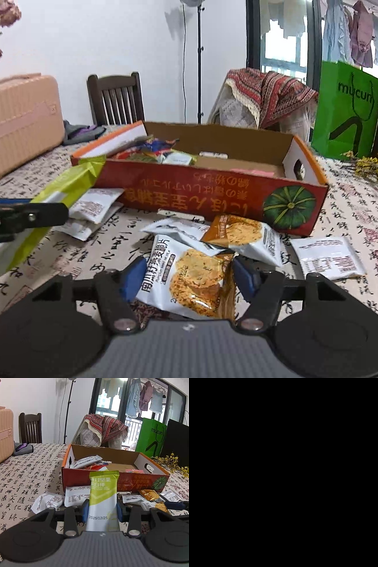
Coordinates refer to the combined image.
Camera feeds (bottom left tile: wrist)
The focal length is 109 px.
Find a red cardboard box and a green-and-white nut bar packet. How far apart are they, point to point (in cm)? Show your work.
Red cardboard box: at (133, 479), depth ~ 27.9 cm
Green-and-white nut bar packet: at (103, 494), depth ~ 14.6 cm
Difference in the image plane ~ 8.0 cm
Depth difference = 27.9 - 14.6 = 13.3 cm
Distance = sqrt(difference in the image plane**2 + depth difference**2) = sqrt(8.0**2 + 13.3**2) = 15.5 cm
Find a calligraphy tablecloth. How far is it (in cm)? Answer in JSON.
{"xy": [16, 479], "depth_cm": 25.9}
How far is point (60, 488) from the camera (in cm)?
27.2
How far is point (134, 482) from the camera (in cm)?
28.7
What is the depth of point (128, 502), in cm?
25.2
